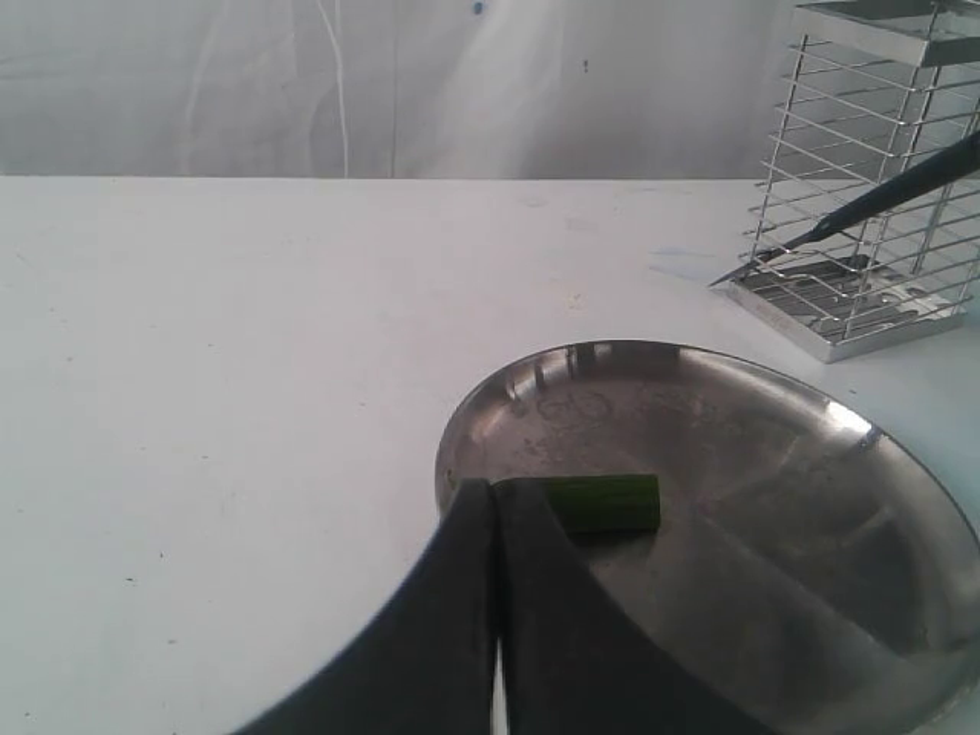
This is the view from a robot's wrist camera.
You're trying to reach the plate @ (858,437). Move left or right?
Right
To center the gripper on the vegetable, go left or right?
Right
How far must you still advance to be level with the plate, in m?
0.275 m
Quick check: fingertips to the vegetable, along the approach axis, how far, in m?
0.190 m
